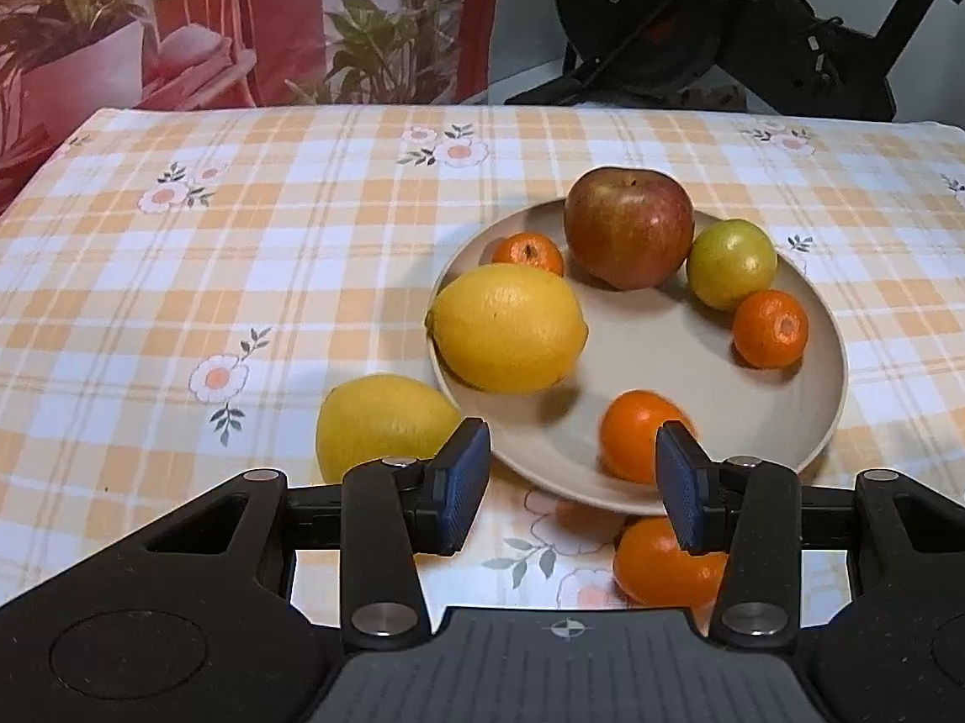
Input: The red apple — how wide is it in reality? Reply in plain English.
Output: Maybe 64 millimetres.
Input: The lemon at (509,328) less wide than 30 millimetres? (Y/N)
Output: N
Input: i need the depth for the orange at (631,423)
Reply in plain English.
Output: I'd say 232 millimetres.
